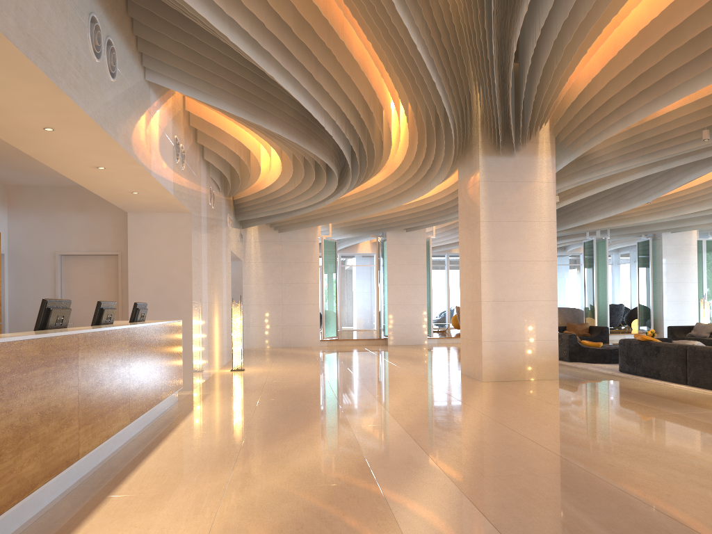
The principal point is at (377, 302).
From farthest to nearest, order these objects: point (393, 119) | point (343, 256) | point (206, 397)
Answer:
1. point (343, 256)
2. point (393, 119)
3. point (206, 397)

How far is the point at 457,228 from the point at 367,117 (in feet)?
39.5

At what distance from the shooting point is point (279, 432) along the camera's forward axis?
19.2 ft

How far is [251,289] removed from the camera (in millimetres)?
18810

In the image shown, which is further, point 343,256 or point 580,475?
point 343,256

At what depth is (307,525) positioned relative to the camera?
11.0ft

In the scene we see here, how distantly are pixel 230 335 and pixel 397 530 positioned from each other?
11.7 metres

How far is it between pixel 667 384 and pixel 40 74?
8.53 meters

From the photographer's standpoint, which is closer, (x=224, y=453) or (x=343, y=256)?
(x=224, y=453)

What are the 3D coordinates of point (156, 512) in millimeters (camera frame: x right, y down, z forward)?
(-1290, 1226, 3596)

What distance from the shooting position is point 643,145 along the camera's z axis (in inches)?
386

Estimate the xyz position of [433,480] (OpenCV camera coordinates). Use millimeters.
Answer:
(382, 1208, 4196)

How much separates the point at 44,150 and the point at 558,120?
7.17 m

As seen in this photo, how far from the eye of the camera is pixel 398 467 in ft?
14.9

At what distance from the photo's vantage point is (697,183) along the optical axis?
14.3 m

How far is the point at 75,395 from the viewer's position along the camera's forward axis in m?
4.14

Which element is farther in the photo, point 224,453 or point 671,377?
point 671,377

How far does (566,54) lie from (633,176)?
5.36 metres

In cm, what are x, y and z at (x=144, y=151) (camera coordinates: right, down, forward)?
(-233, -151, 616)

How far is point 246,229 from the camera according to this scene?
1881 cm

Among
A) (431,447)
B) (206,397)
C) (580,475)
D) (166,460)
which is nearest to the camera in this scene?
(580,475)

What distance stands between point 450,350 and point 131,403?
11.7m

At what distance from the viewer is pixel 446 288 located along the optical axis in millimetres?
27103
